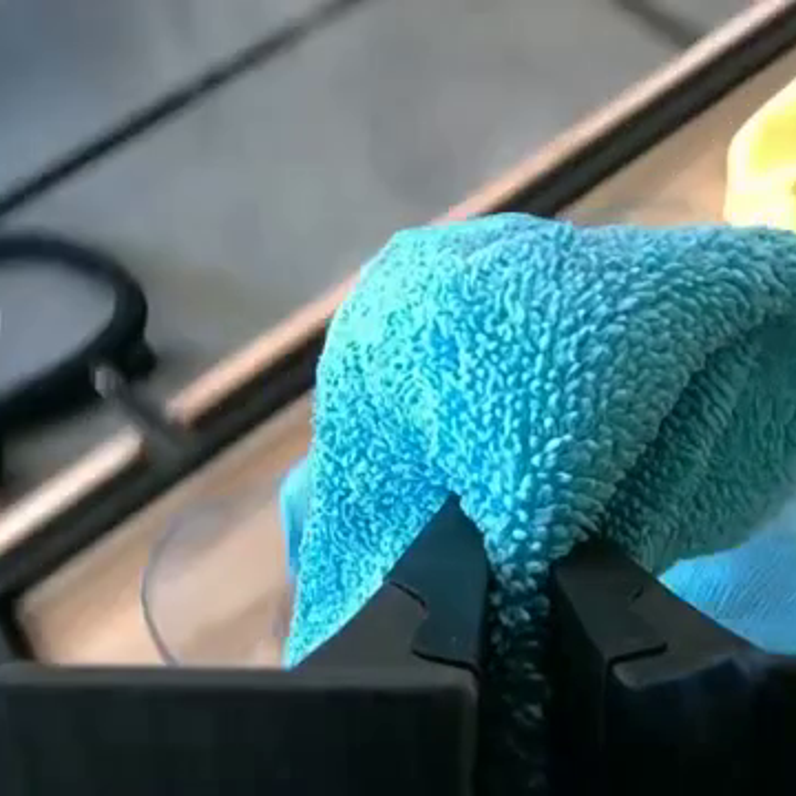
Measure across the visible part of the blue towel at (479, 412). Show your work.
Physical span ≈ 7.4 cm
Edges: (331, 330), (721, 547)
Span in the image = sqrt((721 - 331)^2 + (547 - 330)^2) = 446 px
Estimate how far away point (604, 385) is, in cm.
8.6
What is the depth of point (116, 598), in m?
0.348
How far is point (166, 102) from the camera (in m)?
1.756
